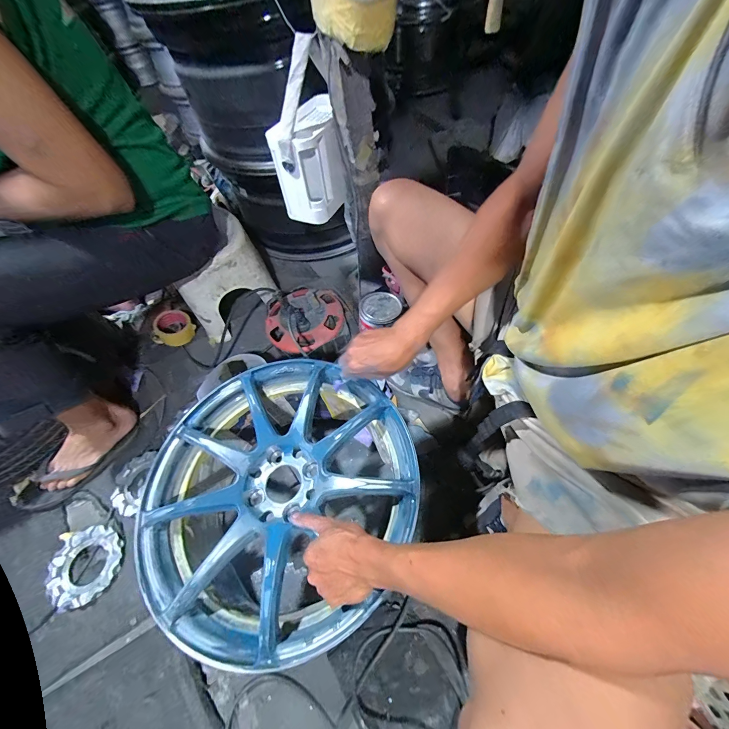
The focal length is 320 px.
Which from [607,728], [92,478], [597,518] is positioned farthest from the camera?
[92,478]

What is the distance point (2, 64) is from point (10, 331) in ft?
1.128

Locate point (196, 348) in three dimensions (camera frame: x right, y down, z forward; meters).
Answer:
(-0.469, -0.044, 0.887)

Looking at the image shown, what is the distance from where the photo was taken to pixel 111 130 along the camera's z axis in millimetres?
492

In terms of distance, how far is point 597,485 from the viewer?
330 mm

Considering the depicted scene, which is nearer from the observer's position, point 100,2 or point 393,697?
point 393,697

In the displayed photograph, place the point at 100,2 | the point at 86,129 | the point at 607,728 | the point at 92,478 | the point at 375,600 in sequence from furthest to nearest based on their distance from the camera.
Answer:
the point at 100,2
the point at 92,478
the point at 86,129
the point at 375,600
the point at 607,728

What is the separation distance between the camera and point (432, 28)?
3.785 ft

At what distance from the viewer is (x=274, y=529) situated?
469mm

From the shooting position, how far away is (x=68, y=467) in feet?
2.311

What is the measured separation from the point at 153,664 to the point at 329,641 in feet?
1.326

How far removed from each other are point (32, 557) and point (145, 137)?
2.890 ft

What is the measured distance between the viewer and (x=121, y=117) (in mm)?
497

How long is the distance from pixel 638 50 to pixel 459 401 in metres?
0.564

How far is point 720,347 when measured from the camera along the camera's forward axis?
0.515 feet

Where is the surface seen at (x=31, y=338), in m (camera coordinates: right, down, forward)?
(-0.551, -0.044, 0.527)

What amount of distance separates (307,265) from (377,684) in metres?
0.997

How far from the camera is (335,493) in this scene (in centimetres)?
48.1

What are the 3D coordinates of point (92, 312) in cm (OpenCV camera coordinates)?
(-49.7, -9.5, 58.0)

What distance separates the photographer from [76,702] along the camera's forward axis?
1.747 ft

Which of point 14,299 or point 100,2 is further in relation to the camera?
point 100,2

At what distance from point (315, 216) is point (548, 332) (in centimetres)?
51.8

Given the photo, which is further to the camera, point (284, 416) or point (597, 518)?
point (284, 416)
